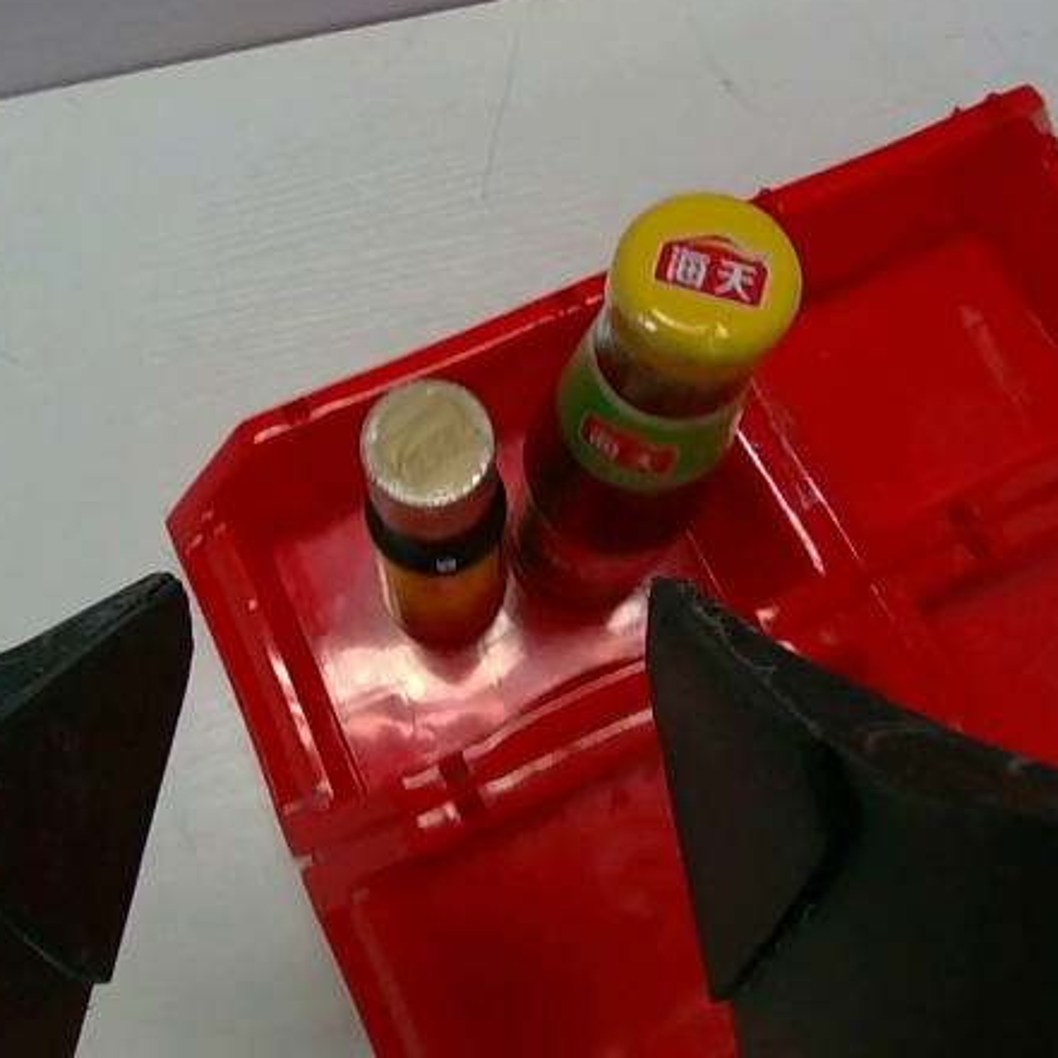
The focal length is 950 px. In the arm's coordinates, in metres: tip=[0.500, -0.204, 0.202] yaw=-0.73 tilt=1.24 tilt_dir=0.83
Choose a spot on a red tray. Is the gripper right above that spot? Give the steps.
Red tray: pixel (970, 512)
Going straight down, the gripper lands at: (431, 727)
Offset right in the picture ≈ 0.153 m
Offset up in the picture ≈ 0.050 m
Picture right, in the arm's axes = (cos(yaw), sin(yaw)) = (cos(-0.73), sin(-0.73)) = (0.745, -0.667)
Picture up, in the arm's axes = (-sin(yaw), cos(yaw)) = (0.667, 0.745)
Move = offset right * picture right + offset up * picture up = 0.153 * (0.745, -0.667) + 0.050 * (0.667, 0.745) = (0.147, -0.065) m
Goal = tip + move = (0.500, -0.204) + (0.147, -0.065) = (0.647, -0.269) m
Distance to move = sqrt(0.147^2 + (-0.065)^2) = 0.161 m
Lined up (within 0.02 m)? 0.161 >= 0.02, so no
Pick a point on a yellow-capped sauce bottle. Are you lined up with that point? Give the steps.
Yellow-capped sauce bottle: pixel (634, 433)
Going straight down, the gripper lands at: (431, 727)
Offset right in the picture ≈ 0.044 m
Offset up in the picture ≈ 0.042 m
Picture right, in the arm's axes = (cos(yaw), sin(yaw)) = (cos(-0.73), sin(-0.73)) = (0.745, -0.667)
Picture up, in the arm's axes = (-sin(yaw), cos(yaw)) = (0.667, 0.745)
Move = offset right * picture right + offset up * picture up = 0.044 * (0.745, -0.667) + 0.042 * (0.667, 0.745) = (0.061, 0.002) m
Goal = tip + move = (0.500, -0.204) + (0.061, 0.002) = (0.561, -0.202) m
Distance to move = sqrt(0.061^2 + 0.002^2) = 0.061 m
Lined up (within 0.02 m)? 0.061 >= 0.02, so no
